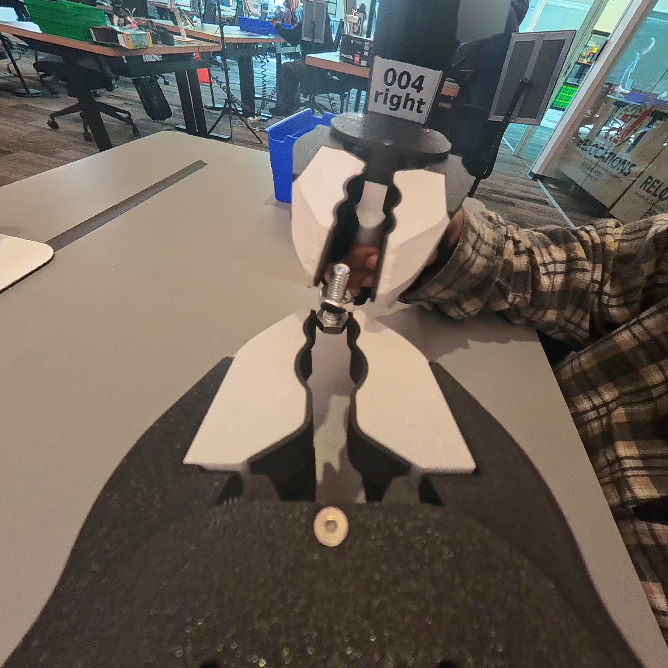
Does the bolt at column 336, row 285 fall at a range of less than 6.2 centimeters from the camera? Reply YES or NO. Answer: NO
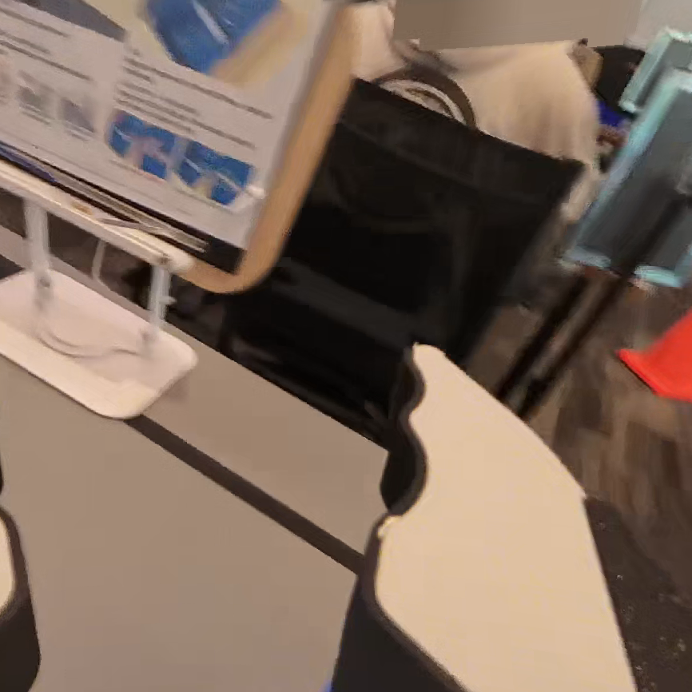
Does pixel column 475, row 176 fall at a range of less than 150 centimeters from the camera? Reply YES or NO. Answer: YES
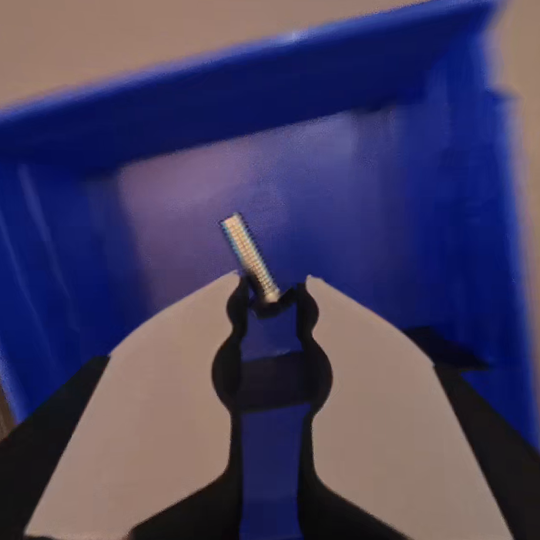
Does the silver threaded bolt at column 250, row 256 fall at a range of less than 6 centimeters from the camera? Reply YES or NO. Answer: NO
